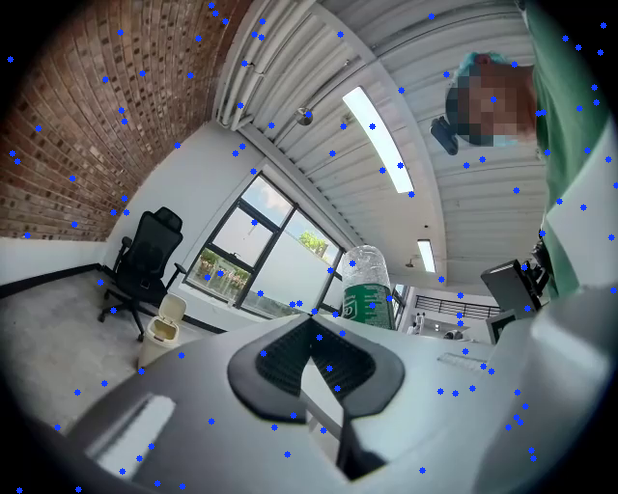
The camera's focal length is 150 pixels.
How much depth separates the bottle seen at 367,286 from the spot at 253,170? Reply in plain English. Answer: The difference in camera distance, the spot at 253,170 minus the bottle seen at 367,286, is 1.85 m.
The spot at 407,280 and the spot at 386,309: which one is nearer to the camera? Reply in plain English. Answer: Comparing the spot at 407,280 and the spot at 386,309, the smaller distance from the camera belongs to the spot at 386,309.
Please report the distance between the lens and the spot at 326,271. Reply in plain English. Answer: In camera coordinates, the spot at 326,271 has a depth of 3.36 m.
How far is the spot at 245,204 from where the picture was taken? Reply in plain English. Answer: The spot at 245,204 appears at a camera distance of 2.22 m.
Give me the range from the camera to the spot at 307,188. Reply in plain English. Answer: Seen from the camera, the spot at 307,188 lies at a depth of 2.48 m.
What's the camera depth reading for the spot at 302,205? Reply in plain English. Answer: The spot at 302,205 lies at roughly 2.80 m from the camera.
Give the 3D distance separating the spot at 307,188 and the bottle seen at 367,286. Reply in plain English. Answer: The estimated distance from the bottle seen at 367,286 to the spot at 307,188 is 2.55 m.
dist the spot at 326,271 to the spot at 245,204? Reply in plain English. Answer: The straight-line distance between the spot at 326,271 and the spot at 245,204 is 2.25 m.
